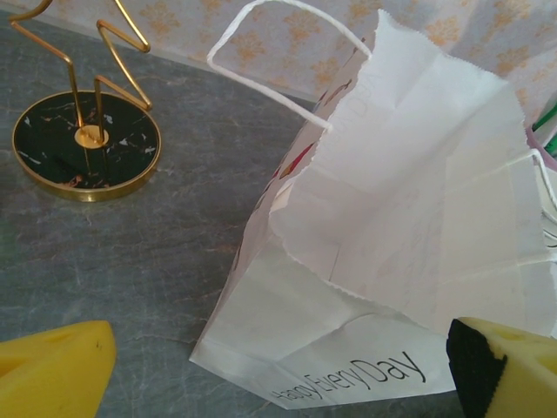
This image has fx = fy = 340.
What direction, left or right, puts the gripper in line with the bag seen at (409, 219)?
right
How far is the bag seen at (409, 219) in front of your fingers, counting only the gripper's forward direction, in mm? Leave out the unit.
194
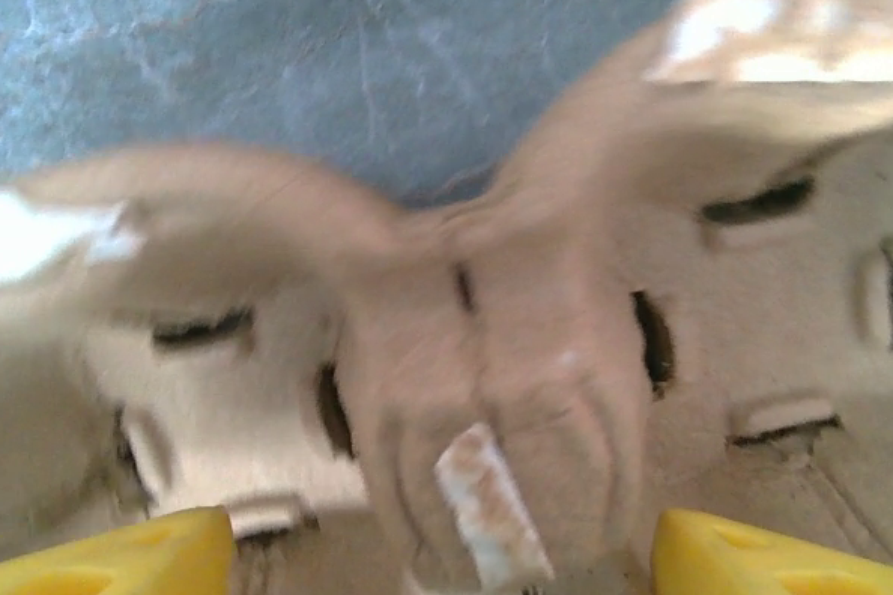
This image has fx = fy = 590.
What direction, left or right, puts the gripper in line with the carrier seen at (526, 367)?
right
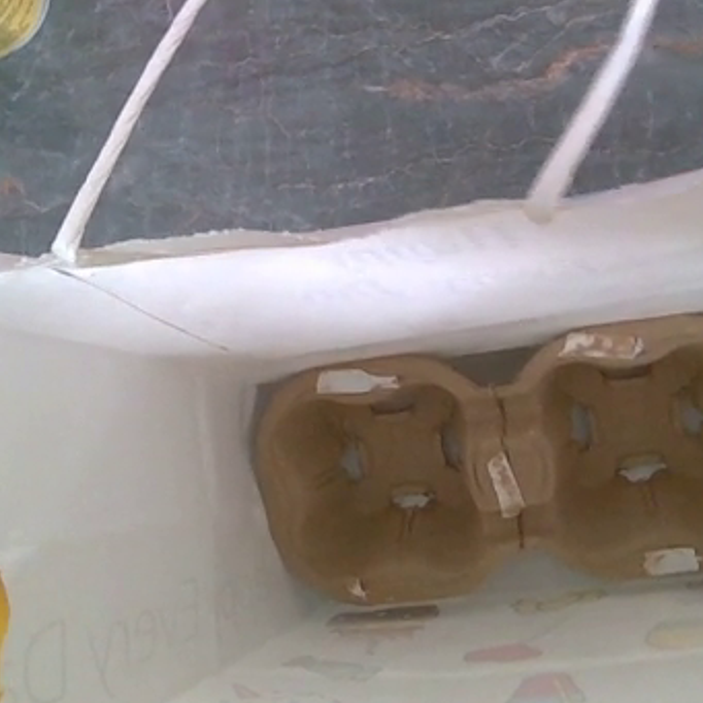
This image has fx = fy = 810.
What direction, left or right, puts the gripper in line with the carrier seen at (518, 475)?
right
